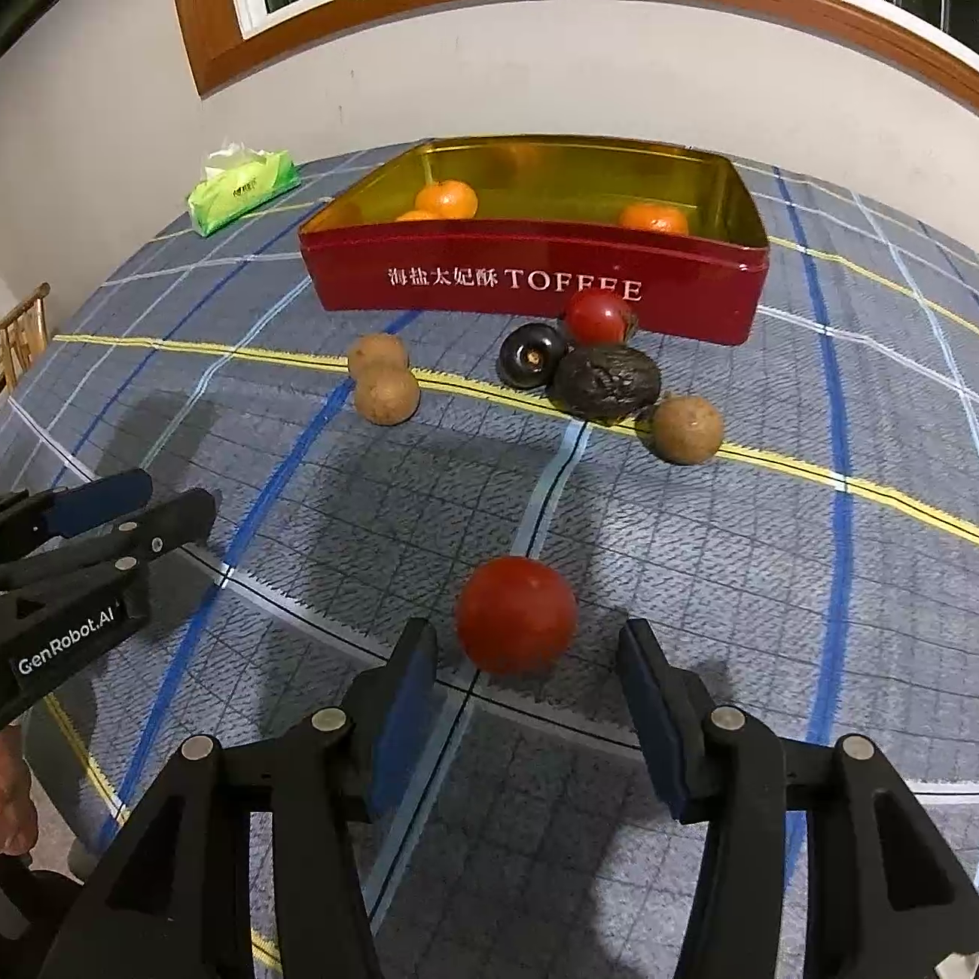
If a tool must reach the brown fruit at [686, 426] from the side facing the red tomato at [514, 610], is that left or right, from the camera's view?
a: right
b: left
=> b
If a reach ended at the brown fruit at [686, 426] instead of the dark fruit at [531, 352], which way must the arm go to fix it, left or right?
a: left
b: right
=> a
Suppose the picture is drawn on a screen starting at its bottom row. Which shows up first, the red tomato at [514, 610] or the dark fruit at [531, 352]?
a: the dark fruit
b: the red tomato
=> b
